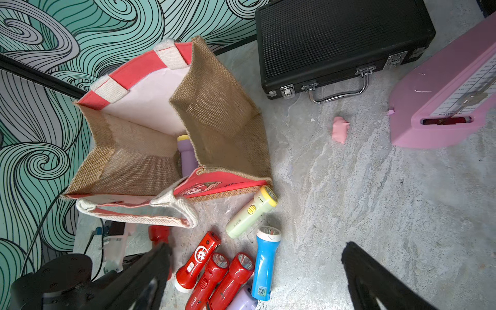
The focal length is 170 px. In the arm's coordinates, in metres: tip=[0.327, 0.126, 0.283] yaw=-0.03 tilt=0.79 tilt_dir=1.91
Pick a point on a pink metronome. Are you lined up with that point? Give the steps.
Pink metronome: at (442, 93)
Going straight down, the gripper lands at: (300, 217)
Gap right in the picture ≈ 0.191 m
Gap up in the picture ≈ 0.147 m
Picture right, in the arm's axes = (cos(yaw), sin(yaw)) = (cos(-0.03), sin(-0.03)) = (1.000, -0.030)
Picture up, in the arm's axes = (-sin(yaw), cos(yaw)) = (0.030, 1.000)
Move = gap right * picture right + gap up * picture up = 0.191 * (1.000, -0.030) + 0.147 * (0.030, 1.000) = (0.195, 0.141) m
Target = tip + move = (0.327, 0.126) + (0.195, 0.141) = (0.522, 0.267) m
Length of the move = sqrt(0.195^2 + 0.141^2) = 0.241 m
Lined up (within 0.02 m)? 0.241 >= 0.02, so no
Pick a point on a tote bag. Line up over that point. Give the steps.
Tote bag: at (220, 113)
Going straight down, the gripper lands at: (300, 217)
Gap right in the picture ≈ -0.100 m
Gap up in the picture ≈ 0.154 m
Picture right, in the arm's axes = (cos(yaw), sin(yaw)) = (cos(-0.03), sin(-0.03)) = (1.000, -0.030)
Picture up, in the arm's axes = (-sin(yaw), cos(yaw)) = (0.030, 1.000)
Move = gap right * picture right + gap up * picture up = -0.100 * (1.000, -0.030) + 0.154 * (0.030, 1.000) = (-0.095, 0.157) m
Target = tip + move = (0.327, 0.126) + (-0.095, 0.157) = (0.232, 0.283) m
Length of the move = sqrt((-0.095)^2 + 0.157^2) = 0.184 m
Lined up already (within 0.02 m)? 0.184 >= 0.02, so no
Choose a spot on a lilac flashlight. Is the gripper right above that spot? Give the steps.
Lilac flashlight: at (186, 155)
Going straight down, the gripper lands at: (300, 217)
Gap right in the picture ≈ -0.242 m
Gap up in the picture ≈ 0.124 m
Picture right, in the arm's axes = (cos(yaw), sin(yaw)) = (cos(-0.03), sin(-0.03)) = (1.000, -0.030)
Picture up, in the arm's axes = (-sin(yaw), cos(yaw)) = (0.030, 1.000)
Move = gap right * picture right + gap up * picture up = -0.242 * (1.000, -0.030) + 0.124 * (0.030, 1.000) = (-0.238, 0.131) m
Target = tip + move = (0.327, 0.126) + (-0.238, 0.131) = (0.089, 0.257) m
Length of the move = sqrt((-0.238)^2 + 0.131^2) = 0.272 m
Lined up (within 0.02 m)? 0.272 >= 0.02, so no
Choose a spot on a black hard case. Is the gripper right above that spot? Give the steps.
Black hard case: at (341, 43)
Going straight down, the gripper lands at: (300, 217)
Gap right in the picture ≈ 0.102 m
Gap up in the picture ≈ 0.301 m
Picture right, in the arm's axes = (cos(yaw), sin(yaw)) = (cos(-0.03), sin(-0.03)) = (1.000, -0.030)
Picture up, in the arm's axes = (-sin(yaw), cos(yaw)) = (0.030, 1.000)
Move = gap right * picture right + gap up * picture up = 0.102 * (1.000, -0.030) + 0.301 * (0.030, 1.000) = (0.111, 0.298) m
Target = tip + move = (0.327, 0.126) + (0.111, 0.298) = (0.438, 0.424) m
Length of the move = sqrt(0.111^2 + 0.298^2) = 0.318 m
Lined up (within 0.02 m)? 0.318 >= 0.02, so no
